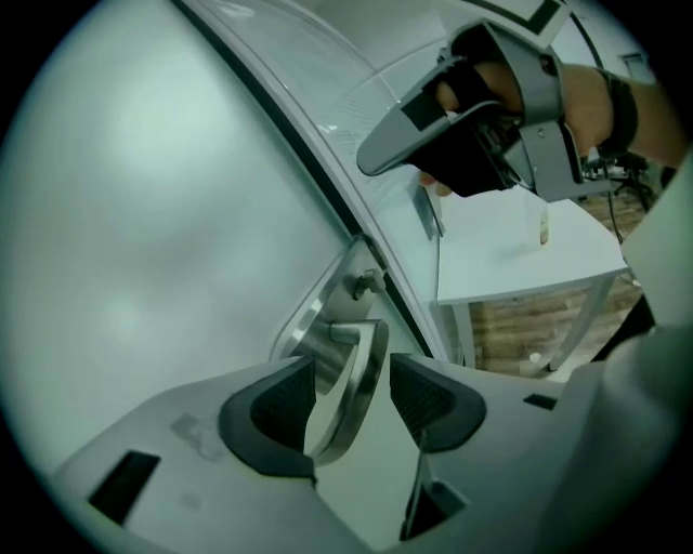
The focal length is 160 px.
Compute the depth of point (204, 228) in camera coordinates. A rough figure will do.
That's 10 centimetres.
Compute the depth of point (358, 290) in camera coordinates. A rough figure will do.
That's 15 centimetres.
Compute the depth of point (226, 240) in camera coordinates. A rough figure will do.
That's 11 centimetres.
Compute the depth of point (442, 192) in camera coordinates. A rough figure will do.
That's 13 centimetres.
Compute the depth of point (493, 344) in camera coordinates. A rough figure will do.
That's 80 centimetres.
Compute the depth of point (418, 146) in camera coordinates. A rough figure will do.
That's 9 centimetres.
